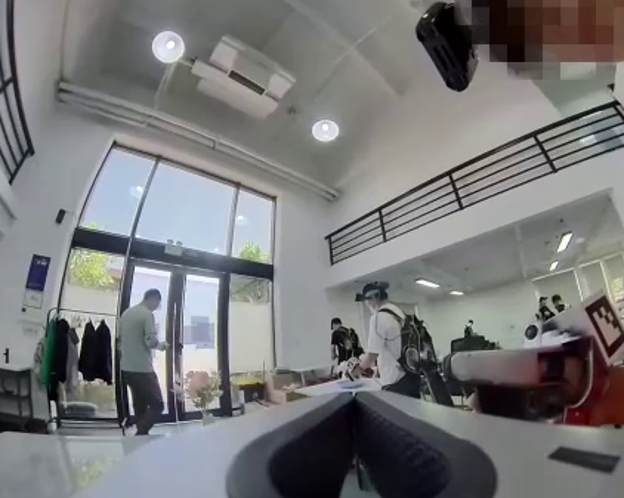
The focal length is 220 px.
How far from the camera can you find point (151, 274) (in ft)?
9.916

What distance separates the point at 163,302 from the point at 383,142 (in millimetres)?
4849

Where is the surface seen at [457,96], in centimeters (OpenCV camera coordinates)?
(245.2, -282.4, 317.1)

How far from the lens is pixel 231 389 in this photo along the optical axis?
293.3 cm

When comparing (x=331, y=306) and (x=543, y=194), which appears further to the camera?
(x=331, y=306)

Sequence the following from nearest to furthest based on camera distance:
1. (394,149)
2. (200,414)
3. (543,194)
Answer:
(543,194) < (200,414) < (394,149)

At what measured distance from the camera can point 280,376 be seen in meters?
2.883

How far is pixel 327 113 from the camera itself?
4.291m

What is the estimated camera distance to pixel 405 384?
1.139 metres

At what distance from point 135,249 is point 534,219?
17.536 feet

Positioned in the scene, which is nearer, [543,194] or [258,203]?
[543,194]

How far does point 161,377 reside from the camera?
2.566 m

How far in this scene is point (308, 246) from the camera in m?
4.584

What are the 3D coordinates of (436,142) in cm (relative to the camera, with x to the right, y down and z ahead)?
(206.4, -189.6, 337.2)

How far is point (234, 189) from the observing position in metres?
4.380

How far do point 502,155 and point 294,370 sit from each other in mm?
4620

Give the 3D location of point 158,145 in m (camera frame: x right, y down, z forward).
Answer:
(-2.530, -1.755, 3.317)

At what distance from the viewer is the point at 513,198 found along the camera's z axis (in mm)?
2178

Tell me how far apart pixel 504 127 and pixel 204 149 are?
486.8cm

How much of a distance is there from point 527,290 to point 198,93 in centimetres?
839.7

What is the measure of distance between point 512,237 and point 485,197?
0.788m

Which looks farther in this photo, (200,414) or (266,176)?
(266,176)

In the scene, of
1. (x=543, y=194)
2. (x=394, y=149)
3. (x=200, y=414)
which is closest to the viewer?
(x=543, y=194)
